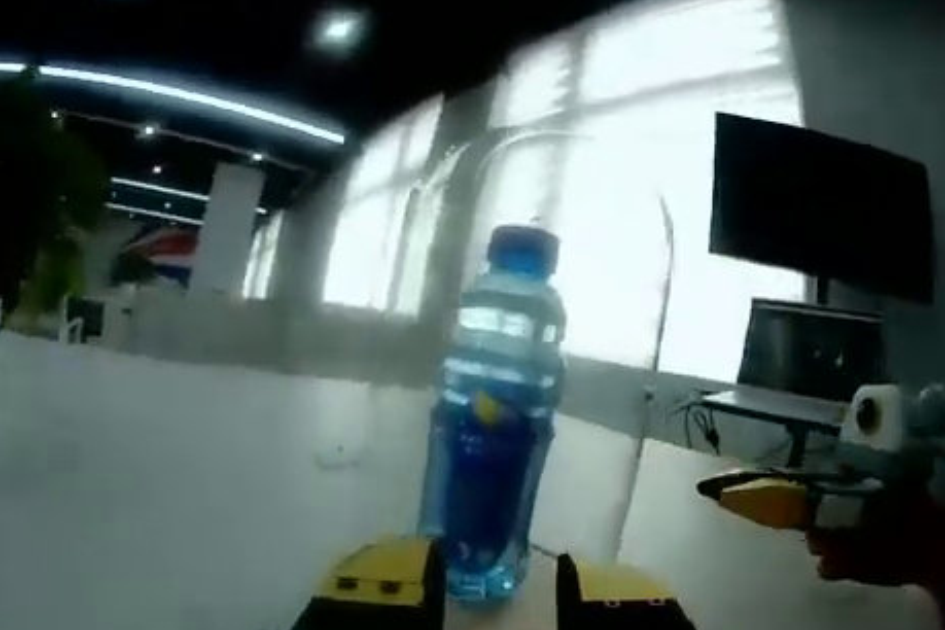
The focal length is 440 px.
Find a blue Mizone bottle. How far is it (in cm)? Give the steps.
Location: (501, 373)
Opposite edges: (436, 401), (551, 424)
Span in the image = sqrt((551 - 436)**2 + (424 - 401)**2) = 117 px
Physical span ~ 6.0 cm
Distance from the camera = focal length * physical span / span in the image = 440 * 6.0 / 117 = 22.6 cm
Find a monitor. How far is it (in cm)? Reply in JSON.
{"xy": [818, 204], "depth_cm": 80.8}
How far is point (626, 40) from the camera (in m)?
1.75
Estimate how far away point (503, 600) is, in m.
0.23
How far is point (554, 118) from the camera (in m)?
2.05
